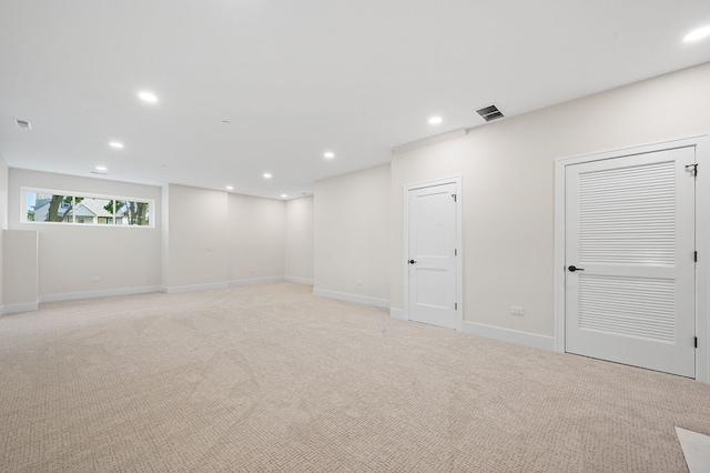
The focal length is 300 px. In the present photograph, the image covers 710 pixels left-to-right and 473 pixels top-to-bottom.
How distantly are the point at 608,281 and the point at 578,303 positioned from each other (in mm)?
376

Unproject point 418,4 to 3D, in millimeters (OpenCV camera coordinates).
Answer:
(441, -1601, 2055)

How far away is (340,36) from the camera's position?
2.36 meters

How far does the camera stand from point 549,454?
1.79 metres

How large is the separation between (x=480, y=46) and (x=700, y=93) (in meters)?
2.18

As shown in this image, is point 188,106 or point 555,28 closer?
point 555,28

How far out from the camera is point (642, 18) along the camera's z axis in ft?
7.14

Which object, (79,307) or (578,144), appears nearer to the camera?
(578,144)

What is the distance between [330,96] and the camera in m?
3.30

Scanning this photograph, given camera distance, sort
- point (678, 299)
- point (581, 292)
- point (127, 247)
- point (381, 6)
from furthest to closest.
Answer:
point (127, 247) > point (581, 292) > point (678, 299) > point (381, 6)

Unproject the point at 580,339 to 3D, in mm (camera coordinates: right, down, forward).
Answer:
(2531, 1150, 3328)

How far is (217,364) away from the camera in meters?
3.11

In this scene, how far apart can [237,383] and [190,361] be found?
34.5 inches

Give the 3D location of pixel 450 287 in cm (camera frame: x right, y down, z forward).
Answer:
(142, 75, 439)

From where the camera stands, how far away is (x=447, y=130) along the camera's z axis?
14.2 feet

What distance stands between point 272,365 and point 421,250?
9.16 ft

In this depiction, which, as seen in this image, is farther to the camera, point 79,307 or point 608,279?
point 79,307

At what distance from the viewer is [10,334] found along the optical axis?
13.5 ft

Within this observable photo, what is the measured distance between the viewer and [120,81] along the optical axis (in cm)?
297

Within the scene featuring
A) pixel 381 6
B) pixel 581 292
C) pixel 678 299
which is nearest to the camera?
pixel 381 6

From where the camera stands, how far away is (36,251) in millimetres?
5652

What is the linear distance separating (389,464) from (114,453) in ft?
5.43

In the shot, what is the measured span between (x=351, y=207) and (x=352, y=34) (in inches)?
175
